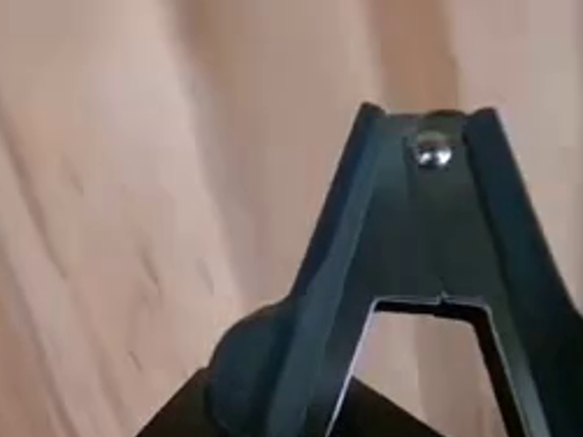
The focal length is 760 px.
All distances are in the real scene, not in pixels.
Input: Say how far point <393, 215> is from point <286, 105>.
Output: Around 0.093 metres
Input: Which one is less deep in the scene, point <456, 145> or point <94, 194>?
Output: Point <456, 145>
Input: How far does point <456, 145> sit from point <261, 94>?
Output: Around 0.091 metres
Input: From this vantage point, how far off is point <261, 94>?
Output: Around 0.174 metres
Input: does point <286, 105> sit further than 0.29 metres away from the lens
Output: No
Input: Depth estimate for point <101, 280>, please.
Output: Around 0.193 metres
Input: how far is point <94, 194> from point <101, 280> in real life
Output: Around 0.025 metres
